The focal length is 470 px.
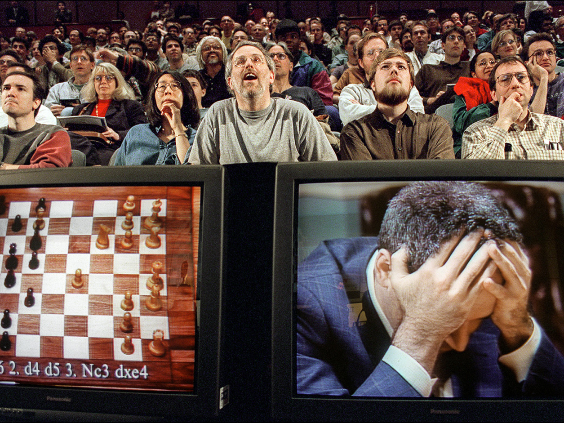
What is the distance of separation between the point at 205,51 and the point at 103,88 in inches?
33.9

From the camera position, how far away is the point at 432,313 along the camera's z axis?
0.76 metres

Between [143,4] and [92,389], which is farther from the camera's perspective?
[143,4]

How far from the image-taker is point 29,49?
682 cm

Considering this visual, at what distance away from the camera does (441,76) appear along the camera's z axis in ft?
12.5

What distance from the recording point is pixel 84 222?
0.85 metres

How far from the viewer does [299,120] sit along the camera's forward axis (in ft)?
6.96

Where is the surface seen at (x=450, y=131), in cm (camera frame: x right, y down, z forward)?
(77, -37, 215)

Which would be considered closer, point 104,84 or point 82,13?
point 104,84

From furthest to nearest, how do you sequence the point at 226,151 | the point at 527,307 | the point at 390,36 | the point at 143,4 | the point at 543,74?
the point at 143,4
the point at 390,36
the point at 543,74
the point at 226,151
the point at 527,307

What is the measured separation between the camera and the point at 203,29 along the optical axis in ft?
23.1

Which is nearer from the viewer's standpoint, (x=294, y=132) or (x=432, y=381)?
(x=432, y=381)

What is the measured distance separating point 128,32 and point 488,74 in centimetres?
483

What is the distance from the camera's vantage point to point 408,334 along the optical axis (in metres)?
0.76

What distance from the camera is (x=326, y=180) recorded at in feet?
2.68

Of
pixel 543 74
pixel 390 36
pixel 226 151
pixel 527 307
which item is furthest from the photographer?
pixel 390 36

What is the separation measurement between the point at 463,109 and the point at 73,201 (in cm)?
250

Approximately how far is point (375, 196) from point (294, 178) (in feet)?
0.47

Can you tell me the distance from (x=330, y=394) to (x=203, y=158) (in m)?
1.44

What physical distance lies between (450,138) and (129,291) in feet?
5.61

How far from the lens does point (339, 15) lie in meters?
9.67

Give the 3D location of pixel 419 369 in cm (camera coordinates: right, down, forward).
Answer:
(22, 26, 77)

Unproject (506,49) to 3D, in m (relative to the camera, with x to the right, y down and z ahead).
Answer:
(1.71, -1.23, 3.57)
